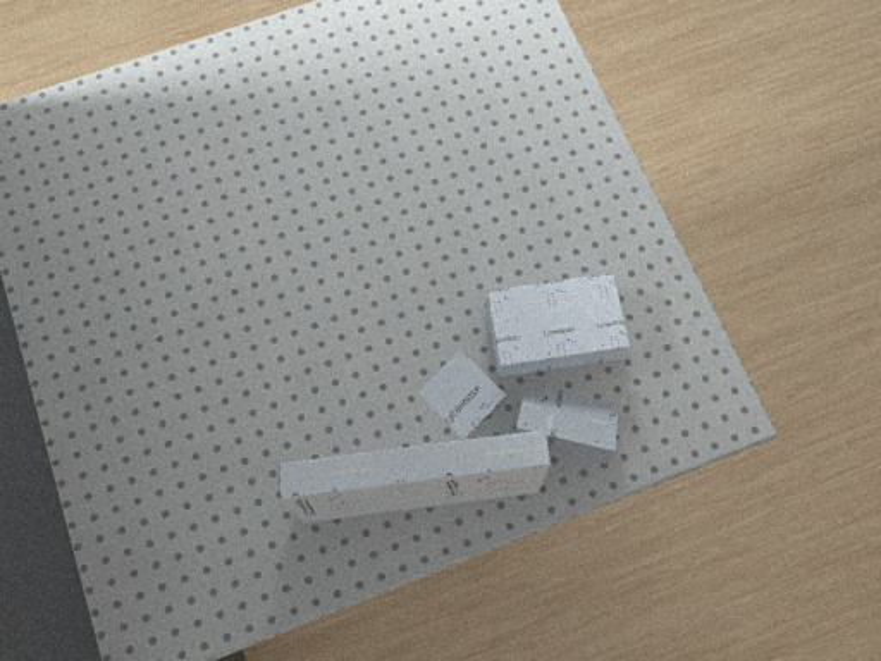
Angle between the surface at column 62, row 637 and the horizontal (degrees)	90
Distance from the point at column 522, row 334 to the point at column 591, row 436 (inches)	5.0
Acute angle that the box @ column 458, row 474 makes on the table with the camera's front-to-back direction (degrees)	84
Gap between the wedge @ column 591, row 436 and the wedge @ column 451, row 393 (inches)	0.7
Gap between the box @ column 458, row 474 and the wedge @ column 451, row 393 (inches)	1.3
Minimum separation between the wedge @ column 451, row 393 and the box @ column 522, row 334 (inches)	0.5
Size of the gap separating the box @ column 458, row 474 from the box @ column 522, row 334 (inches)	3.7
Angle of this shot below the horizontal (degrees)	71
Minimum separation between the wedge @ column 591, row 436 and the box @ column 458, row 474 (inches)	0.7
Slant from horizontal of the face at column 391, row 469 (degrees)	0
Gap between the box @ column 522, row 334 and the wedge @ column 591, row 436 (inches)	0.4
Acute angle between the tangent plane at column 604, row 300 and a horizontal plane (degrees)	0
